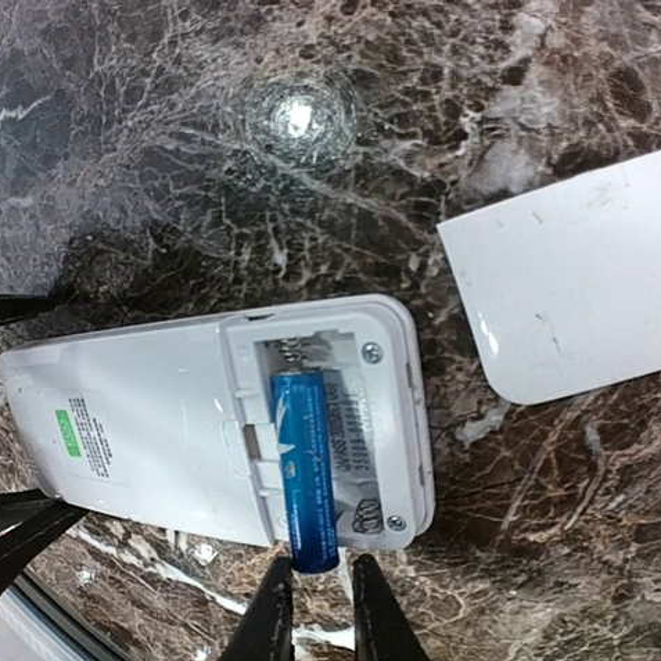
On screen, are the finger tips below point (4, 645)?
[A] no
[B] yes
[A] no

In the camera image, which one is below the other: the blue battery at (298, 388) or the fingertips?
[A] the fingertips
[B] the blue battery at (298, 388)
[A] the fingertips

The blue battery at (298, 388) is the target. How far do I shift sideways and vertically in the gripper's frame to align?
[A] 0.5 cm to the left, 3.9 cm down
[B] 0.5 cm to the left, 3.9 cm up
[B] 0.5 cm to the left, 3.9 cm up

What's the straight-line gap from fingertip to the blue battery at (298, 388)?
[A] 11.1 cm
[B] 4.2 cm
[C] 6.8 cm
[B] 4.2 cm

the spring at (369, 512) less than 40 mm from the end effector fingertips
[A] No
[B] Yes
[B] Yes

